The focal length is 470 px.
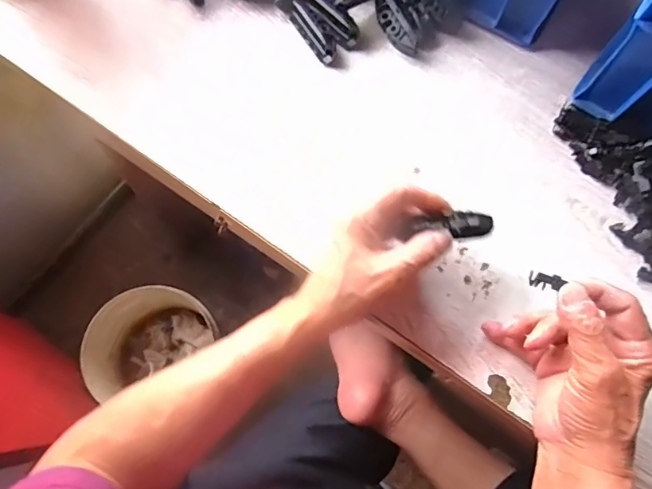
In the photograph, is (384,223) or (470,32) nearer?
(384,223)

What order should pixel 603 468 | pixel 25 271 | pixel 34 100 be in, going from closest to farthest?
pixel 603 468
pixel 34 100
pixel 25 271

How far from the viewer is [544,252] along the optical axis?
1.420 ft

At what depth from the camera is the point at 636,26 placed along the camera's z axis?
0.390 meters

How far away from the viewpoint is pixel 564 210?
1.467 feet

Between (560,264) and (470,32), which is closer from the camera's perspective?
(560,264)

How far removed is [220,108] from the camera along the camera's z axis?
0.466 meters

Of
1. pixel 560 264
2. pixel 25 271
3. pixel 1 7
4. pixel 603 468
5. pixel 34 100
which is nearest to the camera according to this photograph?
pixel 603 468

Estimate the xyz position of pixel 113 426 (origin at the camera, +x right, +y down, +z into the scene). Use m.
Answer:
(-0.163, 0.140, 0.340)

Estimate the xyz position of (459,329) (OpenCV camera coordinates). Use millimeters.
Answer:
(116, 76, 408)

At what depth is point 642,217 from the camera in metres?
0.435

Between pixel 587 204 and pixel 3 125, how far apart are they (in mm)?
1114

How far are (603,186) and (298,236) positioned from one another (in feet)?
0.951

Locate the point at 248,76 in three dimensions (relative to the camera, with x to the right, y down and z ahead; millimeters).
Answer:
(-78, -164, 480)

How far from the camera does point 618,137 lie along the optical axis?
457 mm

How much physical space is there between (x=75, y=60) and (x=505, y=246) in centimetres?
44.7

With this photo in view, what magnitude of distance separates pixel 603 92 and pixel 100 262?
44.63 inches

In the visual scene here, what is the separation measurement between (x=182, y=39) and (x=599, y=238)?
0.447 m

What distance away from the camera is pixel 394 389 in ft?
1.795

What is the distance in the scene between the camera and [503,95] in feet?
1.588

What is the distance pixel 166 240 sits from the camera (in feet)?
4.008

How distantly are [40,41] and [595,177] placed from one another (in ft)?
1.803

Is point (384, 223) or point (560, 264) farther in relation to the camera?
point (560, 264)
